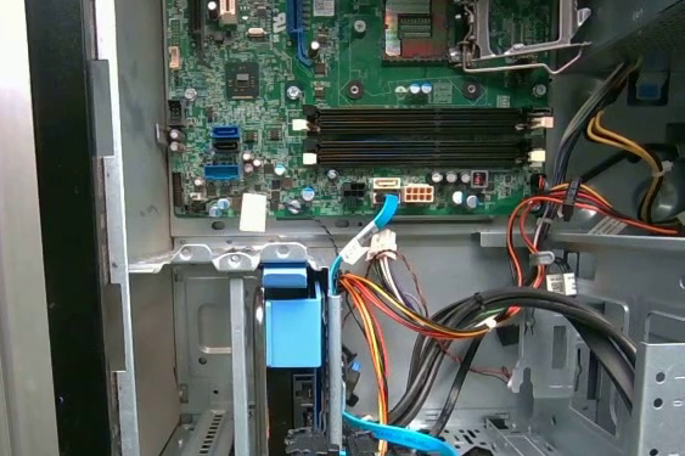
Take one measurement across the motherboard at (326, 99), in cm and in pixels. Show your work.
Actual span ≈ 24.2 cm
Edge pixels: (169, 99), (546, 99)
Span in pixels = 546 - 169 = 377 px
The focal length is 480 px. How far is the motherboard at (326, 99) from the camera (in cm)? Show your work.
Distance = focal length × actual span / span in pixels = 480 × 24.2 / 377 = 30.8 cm
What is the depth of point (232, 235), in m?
0.326
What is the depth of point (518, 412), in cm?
34.4
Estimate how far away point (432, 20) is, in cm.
30.2
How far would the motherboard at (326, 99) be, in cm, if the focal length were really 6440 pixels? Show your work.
Distance = focal length × actual span / span in pixels = 6440 × 24.2 / 377 = 413.4 cm
